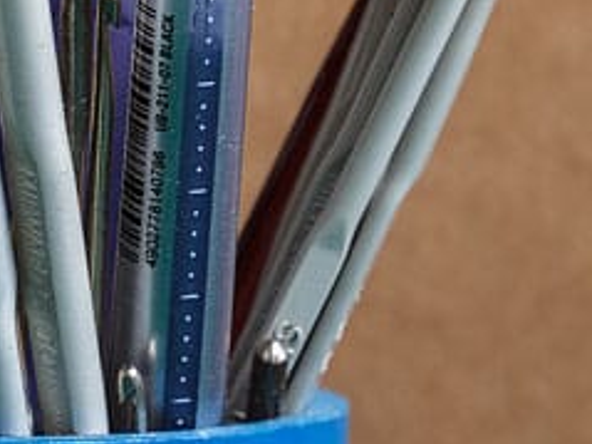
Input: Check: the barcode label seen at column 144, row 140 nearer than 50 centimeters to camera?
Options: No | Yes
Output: Yes
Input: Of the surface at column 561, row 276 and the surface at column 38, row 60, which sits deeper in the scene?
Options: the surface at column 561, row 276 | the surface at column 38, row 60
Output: the surface at column 561, row 276
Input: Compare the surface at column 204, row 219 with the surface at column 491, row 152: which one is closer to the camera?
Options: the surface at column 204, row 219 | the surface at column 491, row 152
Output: the surface at column 204, row 219
